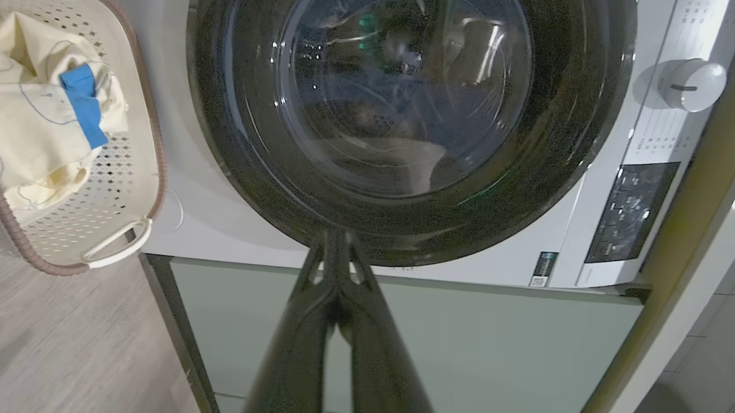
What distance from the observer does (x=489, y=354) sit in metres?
0.62

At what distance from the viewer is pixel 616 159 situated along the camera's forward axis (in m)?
0.43

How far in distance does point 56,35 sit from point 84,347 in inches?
18.66

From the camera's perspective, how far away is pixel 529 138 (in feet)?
1.40

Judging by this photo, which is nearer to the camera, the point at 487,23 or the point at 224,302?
the point at 487,23

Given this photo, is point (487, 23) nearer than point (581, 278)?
Yes

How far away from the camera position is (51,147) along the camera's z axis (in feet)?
0.98

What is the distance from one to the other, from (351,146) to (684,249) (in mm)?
456

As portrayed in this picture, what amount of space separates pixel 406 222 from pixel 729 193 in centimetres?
37.7

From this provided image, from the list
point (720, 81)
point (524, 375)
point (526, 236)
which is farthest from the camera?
point (524, 375)

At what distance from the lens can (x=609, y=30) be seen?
1.127 feet

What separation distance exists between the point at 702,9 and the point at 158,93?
0.64 metres

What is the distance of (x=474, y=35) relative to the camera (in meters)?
0.40

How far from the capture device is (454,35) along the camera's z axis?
1.324 feet

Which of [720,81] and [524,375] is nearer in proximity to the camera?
[720,81]

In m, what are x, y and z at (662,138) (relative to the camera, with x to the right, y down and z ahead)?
(0.340, -0.079, 0.420)

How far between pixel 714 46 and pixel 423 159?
32.6cm

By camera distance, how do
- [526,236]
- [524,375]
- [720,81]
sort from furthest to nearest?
[524,375] → [526,236] → [720,81]

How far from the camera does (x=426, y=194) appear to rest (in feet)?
1.55

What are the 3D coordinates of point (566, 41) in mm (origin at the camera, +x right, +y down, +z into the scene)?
(205, -170, 367)

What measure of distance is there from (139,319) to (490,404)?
69.1cm

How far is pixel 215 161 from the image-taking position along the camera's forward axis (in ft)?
1.62

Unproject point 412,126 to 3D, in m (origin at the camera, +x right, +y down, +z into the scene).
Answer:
(0.058, -0.103, 0.460)
